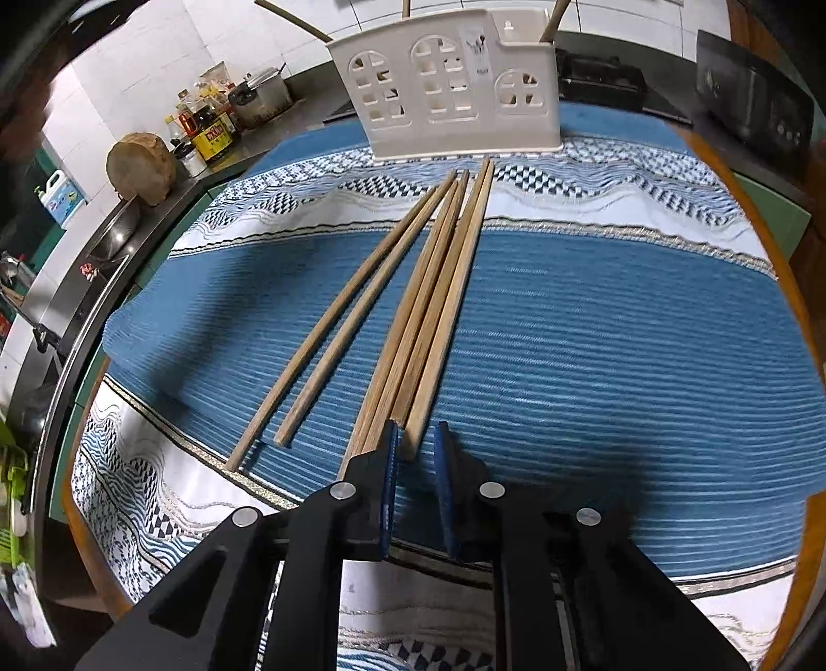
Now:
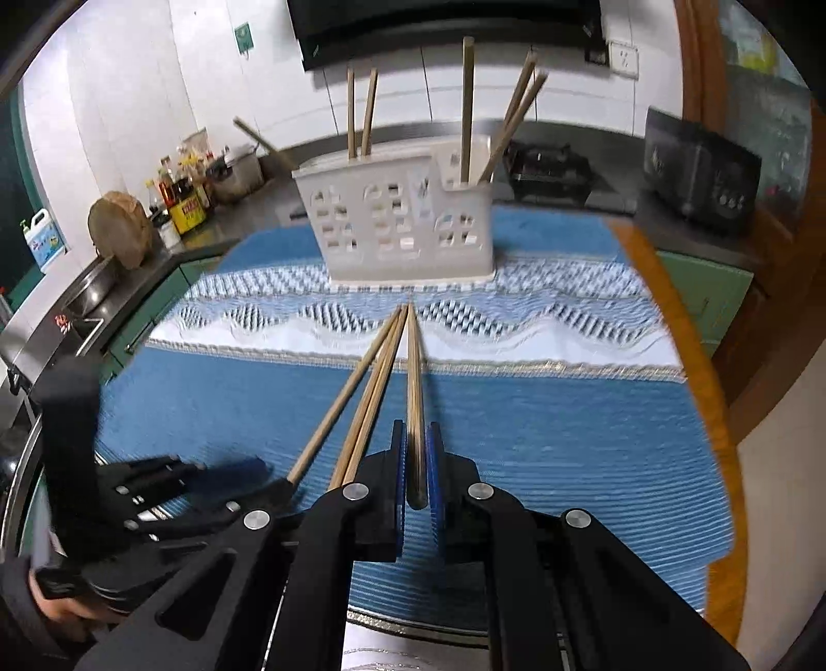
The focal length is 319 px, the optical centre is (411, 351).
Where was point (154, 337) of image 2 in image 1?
[176, 248]
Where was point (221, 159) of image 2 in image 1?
[243, 84]
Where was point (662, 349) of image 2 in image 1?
[751, 240]
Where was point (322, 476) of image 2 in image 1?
[368, 355]
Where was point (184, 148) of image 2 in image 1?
[202, 83]
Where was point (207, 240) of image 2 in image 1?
[234, 160]
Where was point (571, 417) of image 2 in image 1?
[676, 289]
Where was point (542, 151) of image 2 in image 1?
[590, 60]
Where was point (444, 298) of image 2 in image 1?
[510, 163]
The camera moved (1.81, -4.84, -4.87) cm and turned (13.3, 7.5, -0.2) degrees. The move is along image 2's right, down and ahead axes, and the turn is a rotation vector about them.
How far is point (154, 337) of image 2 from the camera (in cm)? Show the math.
Same point in image 1: (176, 248)
Lens distortion: too large to triangulate
Depth by eye: about 37.1 cm
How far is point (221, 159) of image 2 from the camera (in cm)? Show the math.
Same point in image 1: (243, 84)
Lens distortion: too large to triangulate
Depth by eye: about 78.4 cm
